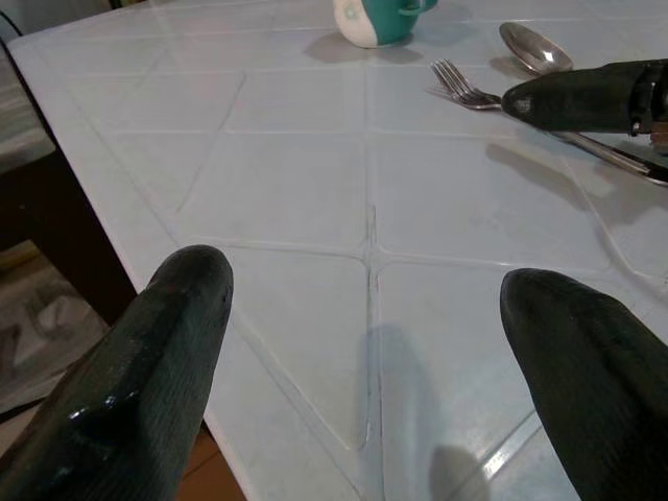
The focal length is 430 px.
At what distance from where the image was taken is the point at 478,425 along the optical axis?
0.145 meters

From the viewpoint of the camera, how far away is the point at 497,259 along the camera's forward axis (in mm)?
198

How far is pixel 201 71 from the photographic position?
1.283ft

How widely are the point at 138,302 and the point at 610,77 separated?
225 mm

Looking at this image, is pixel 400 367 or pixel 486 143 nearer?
pixel 400 367

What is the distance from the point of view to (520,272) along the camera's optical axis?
3.95 inches

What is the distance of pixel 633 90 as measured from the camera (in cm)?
19.4

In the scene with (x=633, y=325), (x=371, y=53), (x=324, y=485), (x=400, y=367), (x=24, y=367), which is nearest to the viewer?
(x=633, y=325)

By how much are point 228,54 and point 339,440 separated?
0.386 metres

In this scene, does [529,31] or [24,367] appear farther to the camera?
[24,367]

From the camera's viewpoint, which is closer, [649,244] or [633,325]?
[633,325]

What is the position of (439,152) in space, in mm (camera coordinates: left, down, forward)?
(-60, -60, 261)

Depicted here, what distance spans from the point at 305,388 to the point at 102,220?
0.561 feet

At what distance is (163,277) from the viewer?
0.082 m

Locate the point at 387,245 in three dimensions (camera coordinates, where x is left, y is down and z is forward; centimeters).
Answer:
(-2.2, -0.2, 21.0)

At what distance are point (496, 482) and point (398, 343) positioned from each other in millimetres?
57

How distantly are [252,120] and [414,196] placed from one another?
0.488 feet

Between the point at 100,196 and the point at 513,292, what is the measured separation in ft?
0.854

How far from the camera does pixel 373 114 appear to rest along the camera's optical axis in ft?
0.989

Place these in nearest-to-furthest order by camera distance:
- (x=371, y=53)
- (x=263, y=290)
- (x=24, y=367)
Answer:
1. (x=263, y=290)
2. (x=371, y=53)
3. (x=24, y=367)

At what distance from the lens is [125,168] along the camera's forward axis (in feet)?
0.942

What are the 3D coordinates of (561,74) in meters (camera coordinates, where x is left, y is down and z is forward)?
(-0.116, -0.093, 0.226)

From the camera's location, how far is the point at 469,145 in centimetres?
26.4
